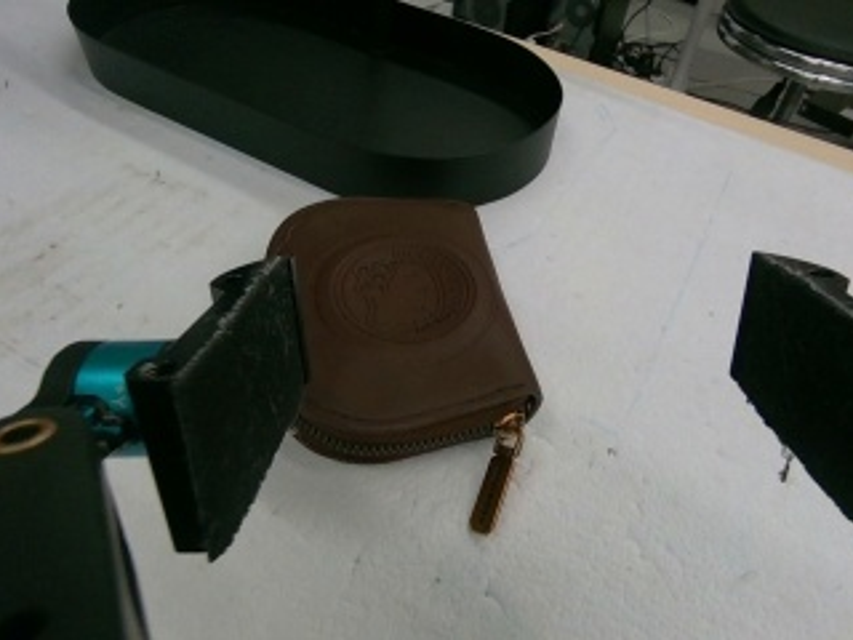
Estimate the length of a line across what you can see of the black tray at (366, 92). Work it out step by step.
True size ≈ 25.0 cm
Edge pixels: (100, 81), (558, 109)
Size in pixels = √((558 − 100)² + (109 − 81)²) = 459 px
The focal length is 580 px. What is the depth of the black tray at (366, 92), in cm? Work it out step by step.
Depth = focal length × true size ÷ size in pixels = 580 × 25.0 ÷ 459 = 31.6 cm
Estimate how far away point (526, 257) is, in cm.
25.9
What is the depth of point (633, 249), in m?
0.270
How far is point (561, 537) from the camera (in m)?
0.174
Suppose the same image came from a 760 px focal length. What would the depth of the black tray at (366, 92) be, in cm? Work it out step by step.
Depth = focal length × true size ÷ size in pixels = 760 × 25.0 ÷ 459 = 41.4 cm
